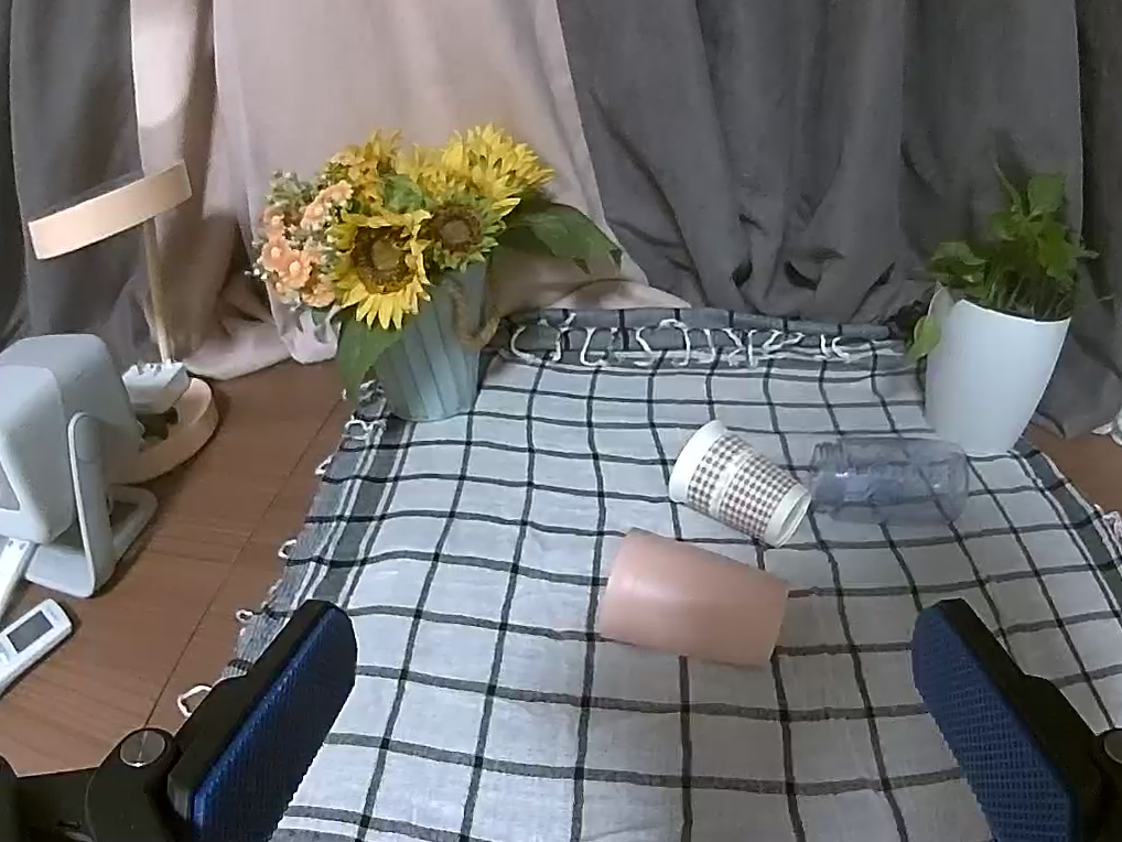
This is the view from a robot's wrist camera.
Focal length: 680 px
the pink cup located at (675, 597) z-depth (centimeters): 39.0
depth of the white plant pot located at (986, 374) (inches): 22.2
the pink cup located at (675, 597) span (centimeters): 10.7
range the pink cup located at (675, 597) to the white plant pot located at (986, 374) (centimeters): 37.8
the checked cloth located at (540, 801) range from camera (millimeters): 326
